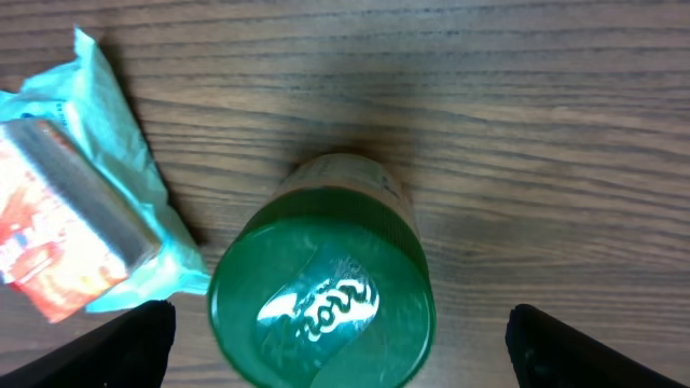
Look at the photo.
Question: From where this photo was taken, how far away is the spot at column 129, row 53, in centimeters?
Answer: Estimated at 16.4 cm.

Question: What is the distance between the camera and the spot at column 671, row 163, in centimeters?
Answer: Its depth is about 15.5 cm.

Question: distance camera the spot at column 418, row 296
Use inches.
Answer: Its depth is about 3.7 in.

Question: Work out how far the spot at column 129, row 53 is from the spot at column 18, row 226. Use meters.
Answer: Around 0.088 m, point to point.

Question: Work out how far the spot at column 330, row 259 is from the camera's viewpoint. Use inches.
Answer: It's about 3.7 in away.

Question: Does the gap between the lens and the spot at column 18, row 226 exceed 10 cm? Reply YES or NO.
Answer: YES

